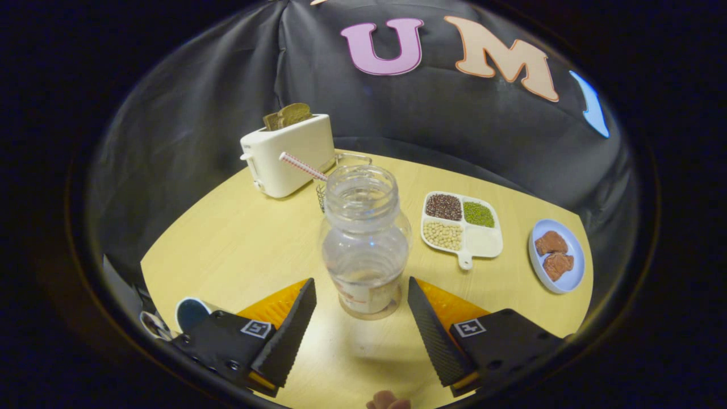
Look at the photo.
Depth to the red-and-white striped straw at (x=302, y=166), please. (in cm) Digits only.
24.9
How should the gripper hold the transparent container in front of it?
Gently, around its sides, keeping it upright.
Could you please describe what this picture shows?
A gripper is positioned around a clear container on a light wooden table that also holds a white toaster with bread, a divided dish of grains and beans, and a plate of brown food, with large letters on a dark backdrop behind.
